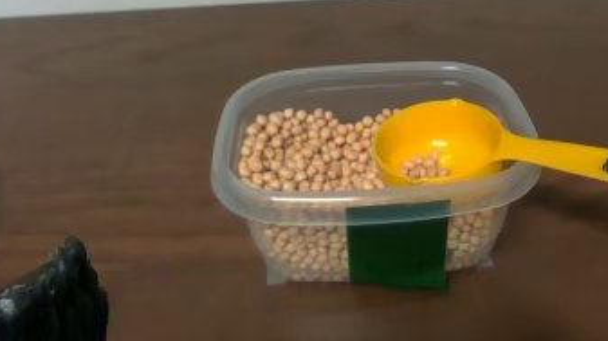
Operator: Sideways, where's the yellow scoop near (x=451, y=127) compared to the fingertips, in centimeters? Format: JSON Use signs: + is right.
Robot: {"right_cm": 3.8}
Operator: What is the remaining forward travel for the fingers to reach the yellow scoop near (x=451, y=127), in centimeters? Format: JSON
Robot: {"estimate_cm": 20.0}
